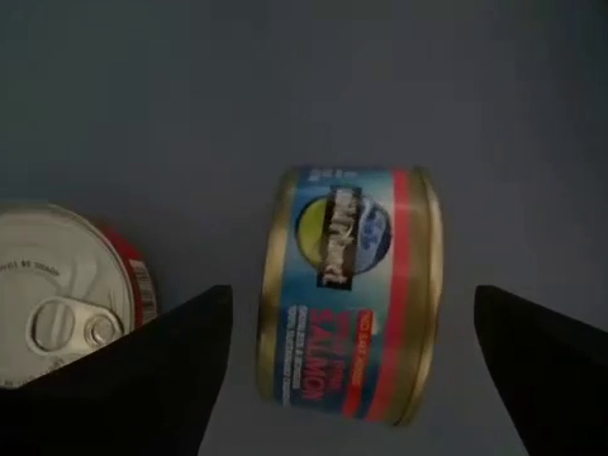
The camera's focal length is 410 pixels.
Operator: Distance from the point at <531, 93> to the salmon tin at pixel <348, 291>? Tell me briefly.
Robot: approx 166 mm
Operator: Which has the larger distance to the camera, the point at <213, 172> or the point at <95, 229>? Tell me briefly.
Robot: The point at <213, 172> is the more distant one.
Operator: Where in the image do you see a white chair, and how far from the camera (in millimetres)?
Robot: This photo doesn't show any white chair.
